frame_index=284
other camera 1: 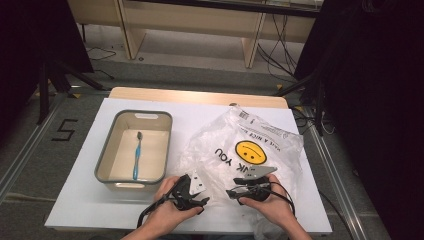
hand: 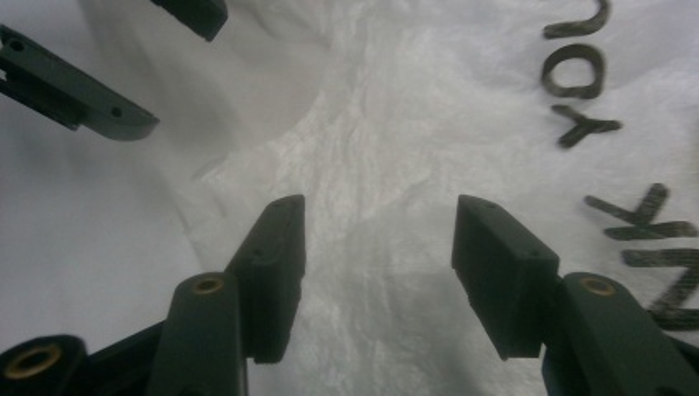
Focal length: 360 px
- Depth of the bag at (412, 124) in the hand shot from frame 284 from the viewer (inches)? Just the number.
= 6.3
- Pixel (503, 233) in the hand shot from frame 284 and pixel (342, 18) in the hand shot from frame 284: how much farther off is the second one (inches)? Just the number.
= 4.7
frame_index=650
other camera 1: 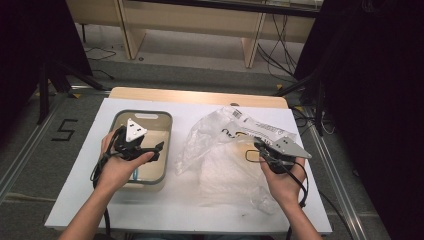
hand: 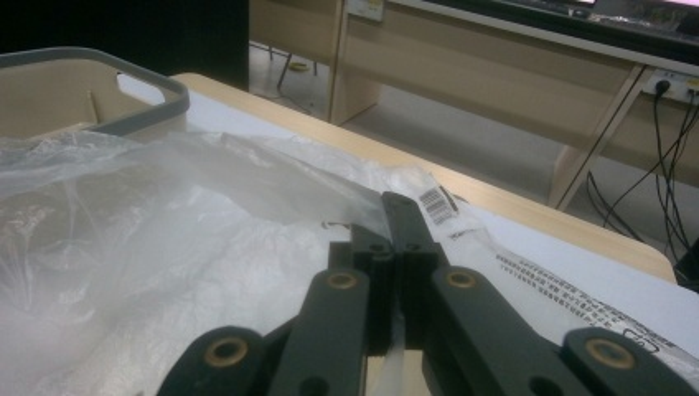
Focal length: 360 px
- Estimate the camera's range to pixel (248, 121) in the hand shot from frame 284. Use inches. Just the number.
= 6.5
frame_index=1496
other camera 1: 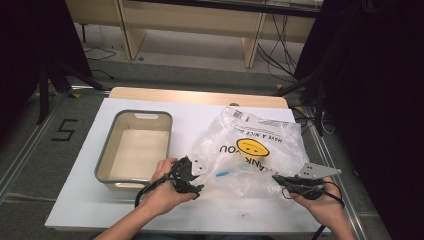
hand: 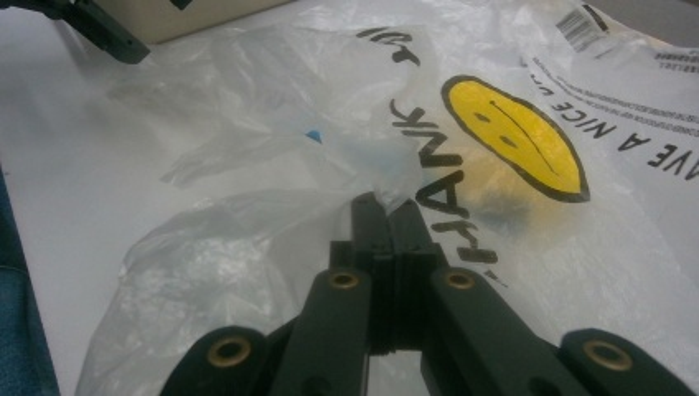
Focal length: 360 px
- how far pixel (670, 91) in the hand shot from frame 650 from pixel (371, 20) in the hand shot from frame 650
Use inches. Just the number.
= 46.0
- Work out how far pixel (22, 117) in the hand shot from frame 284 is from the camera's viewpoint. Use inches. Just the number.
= 6.9
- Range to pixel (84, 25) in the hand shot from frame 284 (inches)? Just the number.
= 8.2
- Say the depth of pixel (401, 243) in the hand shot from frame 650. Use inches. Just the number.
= 3.4
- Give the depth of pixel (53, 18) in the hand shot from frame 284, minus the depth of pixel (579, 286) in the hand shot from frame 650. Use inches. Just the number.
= -5.0
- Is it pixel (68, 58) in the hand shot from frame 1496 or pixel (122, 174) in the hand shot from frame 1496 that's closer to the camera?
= pixel (122, 174) in the hand shot from frame 1496
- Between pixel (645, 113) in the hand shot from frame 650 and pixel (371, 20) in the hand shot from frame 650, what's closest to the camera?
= pixel (645, 113) in the hand shot from frame 650
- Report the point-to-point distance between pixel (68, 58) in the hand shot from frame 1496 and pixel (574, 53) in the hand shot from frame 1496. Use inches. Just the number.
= 17.3
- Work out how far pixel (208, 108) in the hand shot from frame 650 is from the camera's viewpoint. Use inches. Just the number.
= 20.7
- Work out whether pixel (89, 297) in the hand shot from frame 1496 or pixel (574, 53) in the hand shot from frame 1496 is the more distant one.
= pixel (574, 53) in the hand shot from frame 1496
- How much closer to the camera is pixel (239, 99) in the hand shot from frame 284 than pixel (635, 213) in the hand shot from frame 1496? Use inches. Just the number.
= 2.0
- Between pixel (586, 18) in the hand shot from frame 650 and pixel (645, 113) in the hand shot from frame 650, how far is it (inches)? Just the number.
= 16.0
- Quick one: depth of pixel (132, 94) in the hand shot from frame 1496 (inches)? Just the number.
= 11.3
